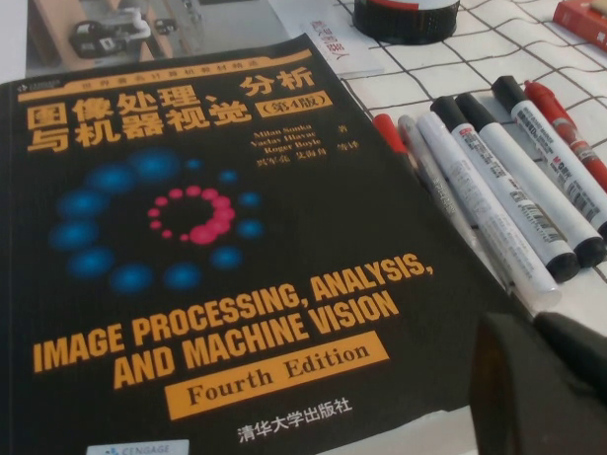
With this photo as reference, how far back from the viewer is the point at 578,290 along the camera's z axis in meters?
0.29

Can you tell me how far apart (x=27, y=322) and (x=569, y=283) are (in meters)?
0.24

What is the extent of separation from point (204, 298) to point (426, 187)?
0.16 meters

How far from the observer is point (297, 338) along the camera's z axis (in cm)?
22.5

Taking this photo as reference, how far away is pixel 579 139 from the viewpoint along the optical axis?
360 mm

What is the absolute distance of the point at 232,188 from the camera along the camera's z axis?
0.942 ft

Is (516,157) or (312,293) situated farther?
(516,157)

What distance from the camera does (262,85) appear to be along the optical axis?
355 mm

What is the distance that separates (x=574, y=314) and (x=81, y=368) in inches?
8.40

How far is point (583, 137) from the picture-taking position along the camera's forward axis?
37.8cm

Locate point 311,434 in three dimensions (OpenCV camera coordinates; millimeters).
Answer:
(3, 69, 199)

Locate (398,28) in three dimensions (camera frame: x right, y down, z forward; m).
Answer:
(0.073, -0.153, 0.464)

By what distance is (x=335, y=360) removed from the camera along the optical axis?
0.22 meters

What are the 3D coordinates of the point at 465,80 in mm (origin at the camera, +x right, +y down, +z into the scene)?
(116, -105, 432)

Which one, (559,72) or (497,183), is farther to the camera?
(559,72)

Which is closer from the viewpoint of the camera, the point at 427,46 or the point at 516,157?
the point at 516,157

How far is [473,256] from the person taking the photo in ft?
0.85

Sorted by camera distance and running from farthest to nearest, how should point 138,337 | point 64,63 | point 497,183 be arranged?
point 64,63 > point 497,183 > point 138,337

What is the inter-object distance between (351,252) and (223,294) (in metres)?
0.06

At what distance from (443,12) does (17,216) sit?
34.3 centimetres

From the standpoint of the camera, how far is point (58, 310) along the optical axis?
0.23 m

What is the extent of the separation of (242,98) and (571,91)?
9.19 inches

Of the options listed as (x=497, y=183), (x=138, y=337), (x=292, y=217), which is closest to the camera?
(x=138, y=337)
